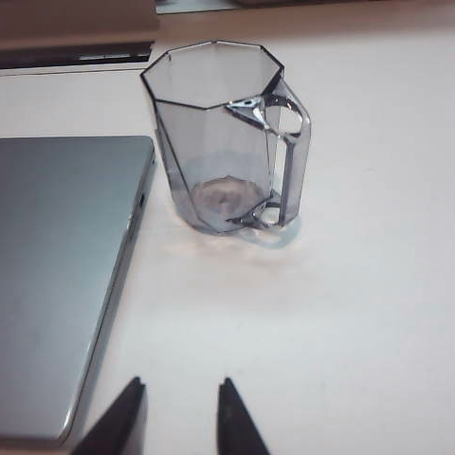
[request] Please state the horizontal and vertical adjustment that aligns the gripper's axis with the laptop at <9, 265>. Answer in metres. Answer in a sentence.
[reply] The alignment correction needed for the laptop at <9, 265> in the gripper's own frame is 0.123 m left and 0.075 m down.
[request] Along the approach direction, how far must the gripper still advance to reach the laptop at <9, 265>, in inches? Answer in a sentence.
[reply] For the fingertips to be even with the laptop at <9, 265>, the arm must advance 5.7 in.
